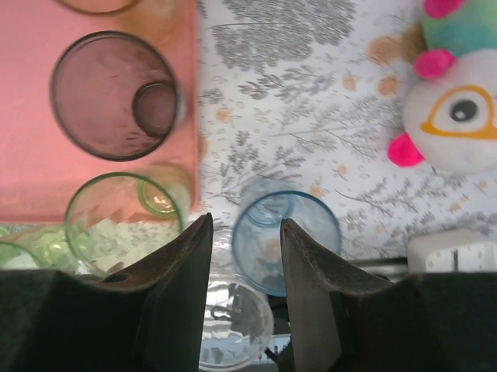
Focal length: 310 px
Using clock directions with 12 straight ahead, is the tray at pixel (43,168) nearer 3 o'clock or 9 o'clock for someone in front of the camera facing it? 3 o'clock
Imagine wiping the image blank with a sideways stroke beginning at the left border. Does the small white clock at pixel (463,249) vanish ahead of the centre point? no
Is the strip of image to the left of the small white clock at pixel (463,249) narrower than the strip to its right? no
